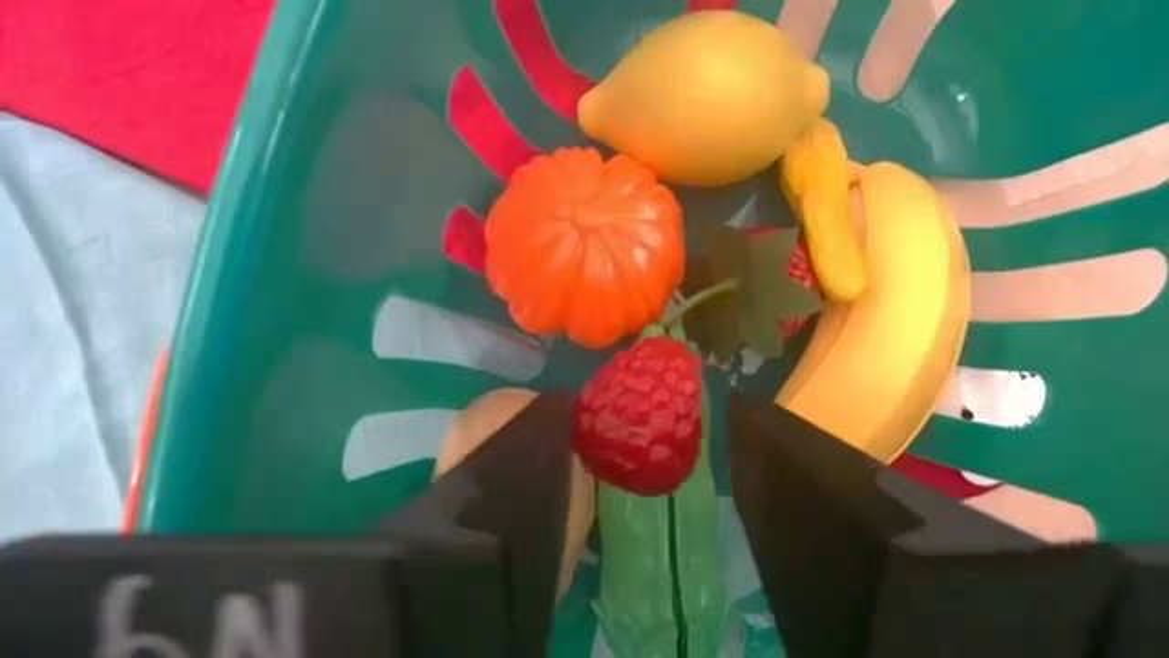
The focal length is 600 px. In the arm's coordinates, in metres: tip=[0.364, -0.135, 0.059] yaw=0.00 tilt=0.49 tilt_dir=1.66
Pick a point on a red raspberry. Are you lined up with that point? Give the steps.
Red raspberry: at (638, 412)
Spot straight below the gripper: (641, 426)
Offset right in the image ≈ -0.001 m
Offset up in the image ≈ 0.003 m
Image right, in the arm's axes = (cos(yaw), sin(yaw)) = (cos(0.00), sin(0.00)) = (1.000, 0.000)
Image up, in the arm's axes = (-sin(yaw), cos(yaw)) = (0.000, 1.000)
Move = offset right * image right + offset up * image up = -0.001 * (1.000, 0.000) + 0.003 * (0.000, 1.000) = (-0.001, 0.003) m
New position = tip + move = (0.364, -0.135) + (-0.001, 0.003) = (0.363, -0.132) m
Distance to move = sqrt((-0.001)^2 + 0.003^2) = 0.003 m
Lined up (within 0.02 m)? 0.003 < 0.02, so yes
